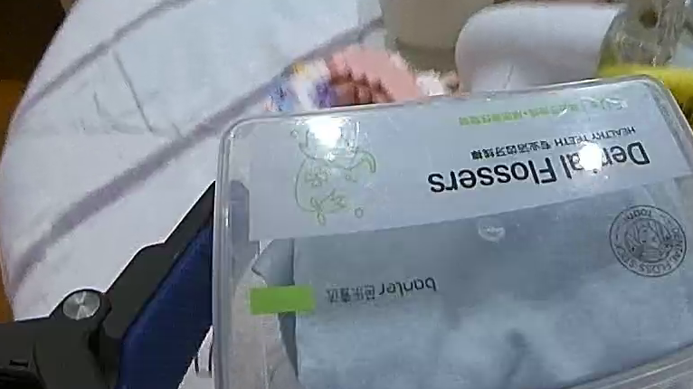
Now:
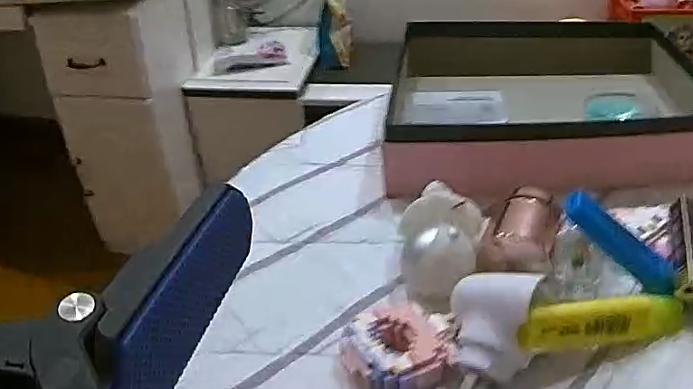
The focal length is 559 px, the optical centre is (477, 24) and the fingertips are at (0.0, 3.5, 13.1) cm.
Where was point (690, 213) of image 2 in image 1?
out of view
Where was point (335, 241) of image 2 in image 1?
out of view
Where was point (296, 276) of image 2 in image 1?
[225, 16]
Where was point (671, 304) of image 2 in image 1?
out of view
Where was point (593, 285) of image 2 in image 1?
[666, 58]
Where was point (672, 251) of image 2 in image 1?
out of view
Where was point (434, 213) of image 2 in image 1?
out of view
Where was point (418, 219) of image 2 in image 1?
out of view
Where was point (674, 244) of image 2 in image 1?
out of view
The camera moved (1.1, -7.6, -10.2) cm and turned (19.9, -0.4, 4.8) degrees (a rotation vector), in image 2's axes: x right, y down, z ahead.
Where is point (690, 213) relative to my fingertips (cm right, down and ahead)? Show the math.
Same point in image 1: out of view, so can't triangulate
Estimated depth: about 31.8 cm
Right of the camera: about 13.4 cm
Down from the camera: about 11.9 cm
Offset = (right, down, depth) - fingertips = (13.4, 11.9, 31.8) - (0.0, 3.5, 13.1) = (13.4, 8.4, 18.7) cm
Between the fingers? no
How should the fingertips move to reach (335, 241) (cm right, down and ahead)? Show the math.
Same point in image 1: out of view, so can't triangulate
Estimated depth: about 33.9 cm
Right of the camera: about -9.3 cm
Down from the camera: about 14.3 cm
Offset = (right, down, depth) - fingertips = (-9.3, 14.3, 33.9) - (0.0, 3.5, 13.1) = (-9.3, 10.8, 20.8) cm
Between the fingers? no
